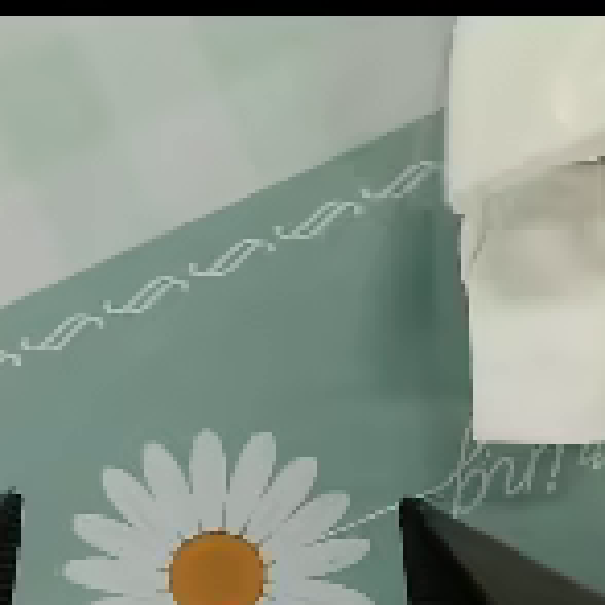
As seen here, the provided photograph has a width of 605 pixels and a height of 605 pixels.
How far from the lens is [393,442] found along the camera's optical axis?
0.377 m

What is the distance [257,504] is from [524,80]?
0.182m

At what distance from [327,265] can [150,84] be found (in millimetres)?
92

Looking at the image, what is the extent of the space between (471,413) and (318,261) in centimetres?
8.2

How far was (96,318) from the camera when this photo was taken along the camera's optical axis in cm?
36.5

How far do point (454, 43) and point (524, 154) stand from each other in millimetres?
47

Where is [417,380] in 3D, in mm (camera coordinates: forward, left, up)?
(376, -43, -30)

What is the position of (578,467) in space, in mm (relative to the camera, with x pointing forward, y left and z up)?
(383, -105, -63)

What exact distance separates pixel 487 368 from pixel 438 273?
0.041 metres

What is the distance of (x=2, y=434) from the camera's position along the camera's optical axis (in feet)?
1.201

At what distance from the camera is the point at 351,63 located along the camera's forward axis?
0.365m

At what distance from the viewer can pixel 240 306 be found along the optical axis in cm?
36.9

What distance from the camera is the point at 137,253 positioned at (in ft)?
1.197

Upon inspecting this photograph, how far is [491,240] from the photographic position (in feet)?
1.187

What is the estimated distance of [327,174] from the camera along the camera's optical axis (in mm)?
368

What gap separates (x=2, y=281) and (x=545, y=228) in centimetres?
19.8

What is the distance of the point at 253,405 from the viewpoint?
14.65 inches

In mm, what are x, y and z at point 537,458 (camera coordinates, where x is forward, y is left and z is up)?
(382, -89, -60)
